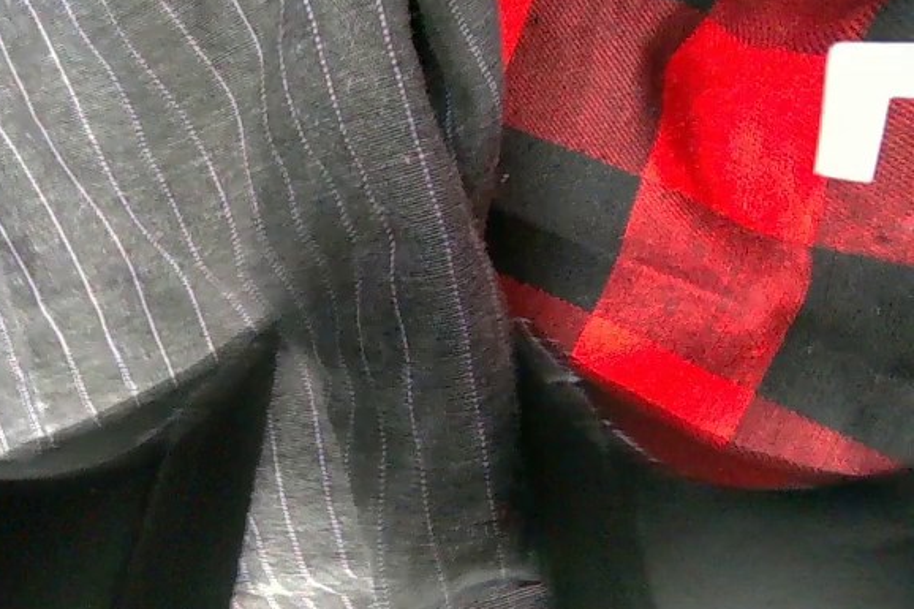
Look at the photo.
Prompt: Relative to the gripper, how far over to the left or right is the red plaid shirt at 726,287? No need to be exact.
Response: Right: 7 centimetres

